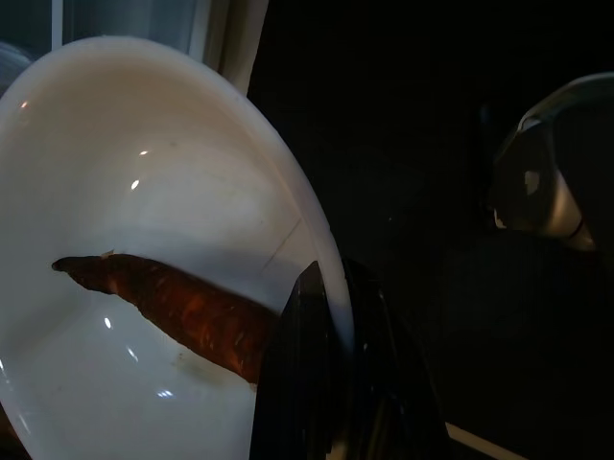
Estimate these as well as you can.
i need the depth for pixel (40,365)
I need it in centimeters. 15.3 centimeters
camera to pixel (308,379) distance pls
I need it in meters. 0.067 meters
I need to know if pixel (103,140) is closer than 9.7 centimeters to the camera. nope
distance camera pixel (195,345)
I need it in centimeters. 11.9 centimeters
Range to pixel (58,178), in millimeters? 138 millimeters
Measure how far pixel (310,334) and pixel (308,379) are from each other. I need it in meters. 0.008 meters
